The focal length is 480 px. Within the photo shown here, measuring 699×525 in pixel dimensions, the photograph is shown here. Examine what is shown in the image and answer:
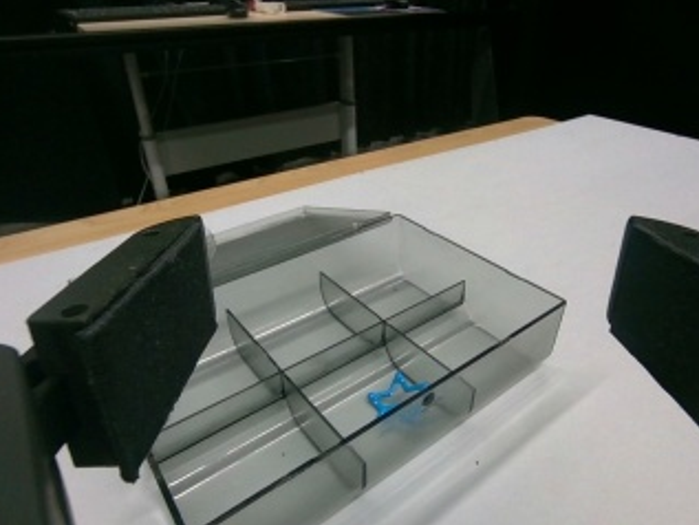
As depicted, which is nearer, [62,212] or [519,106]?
[519,106]

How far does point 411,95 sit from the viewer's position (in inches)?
102.31

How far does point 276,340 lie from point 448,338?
9.7 centimetres

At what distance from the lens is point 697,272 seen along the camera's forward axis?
75 mm

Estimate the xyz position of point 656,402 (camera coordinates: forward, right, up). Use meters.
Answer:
(0.224, 0.150, -0.069)

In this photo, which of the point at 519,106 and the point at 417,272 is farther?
the point at 519,106

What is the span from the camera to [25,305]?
32.2 cm

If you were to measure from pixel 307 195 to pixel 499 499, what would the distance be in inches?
13.04

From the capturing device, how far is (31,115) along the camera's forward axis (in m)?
1.618

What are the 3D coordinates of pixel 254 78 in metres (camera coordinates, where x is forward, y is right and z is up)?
(2.132, -0.414, 0.811)

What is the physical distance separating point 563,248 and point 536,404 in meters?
0.166

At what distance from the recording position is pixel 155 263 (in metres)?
0.078

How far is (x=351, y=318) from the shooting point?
0.274 meters

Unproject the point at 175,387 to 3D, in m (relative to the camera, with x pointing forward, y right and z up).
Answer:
(0.082, -0.029, -0.021)

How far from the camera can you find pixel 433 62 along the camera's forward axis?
2568 millimetres

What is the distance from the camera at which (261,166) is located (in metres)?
2.210

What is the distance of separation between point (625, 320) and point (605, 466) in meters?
0.138

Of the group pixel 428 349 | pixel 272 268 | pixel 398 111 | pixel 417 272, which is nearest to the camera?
pixel 428 349

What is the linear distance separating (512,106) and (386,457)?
149.7 cm

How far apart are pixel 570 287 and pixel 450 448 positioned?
0.159 metres

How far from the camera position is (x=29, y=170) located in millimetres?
1671

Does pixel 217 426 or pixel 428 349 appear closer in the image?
pixel 217 426

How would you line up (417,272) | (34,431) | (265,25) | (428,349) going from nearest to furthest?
(34,431) → (428,349) → (417,272) → (265,25)
